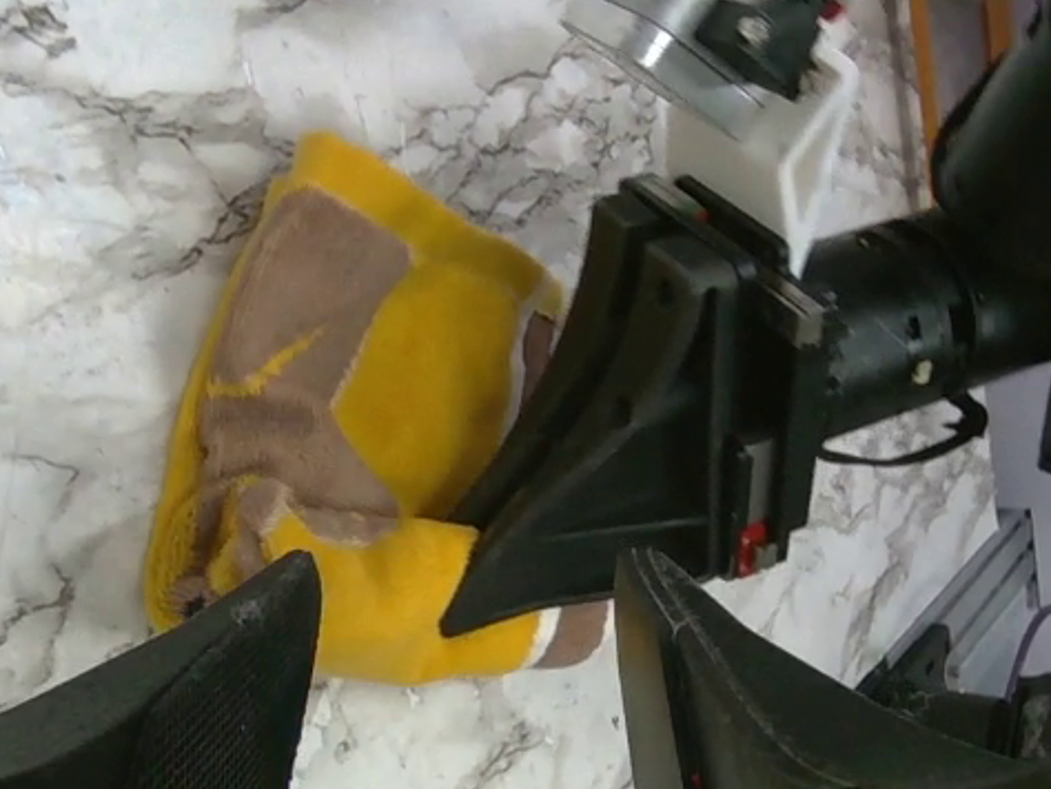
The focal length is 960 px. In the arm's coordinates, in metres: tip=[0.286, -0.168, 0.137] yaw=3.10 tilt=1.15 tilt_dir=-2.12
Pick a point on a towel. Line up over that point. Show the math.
Towel: at (382, 333)
Where the gripper would land: (96, 546)
Gap right in the image ≈ 0.078 m
Gap up in the image ≈ 0.060 m
Image right, in the arm's axes = (cos(yaw), sin(yaw)) = (cos(3.10), sin(3.10)) = (-0.999, 0.042)
Image up, in the arm's axes = (-sin(yaw), cos(yaw)) = (-0.042, -0.999)
Move = gap right * image right + gap up * image up = 0.078 * (-0.999, 0.042) + 0.060 * (-0.042, -0.999) = (-0.080, -0.057) m
New position = tip + move = (0.286, -0.168) + (-0.080, -0.057) = (0.206, -0.225) m
Length of the move = sqrt((-0.080)^2 + (-0.057)^2) = 0.098 m
Already lined up (within 0.02 m)? 0.098 >= 0.02, so no
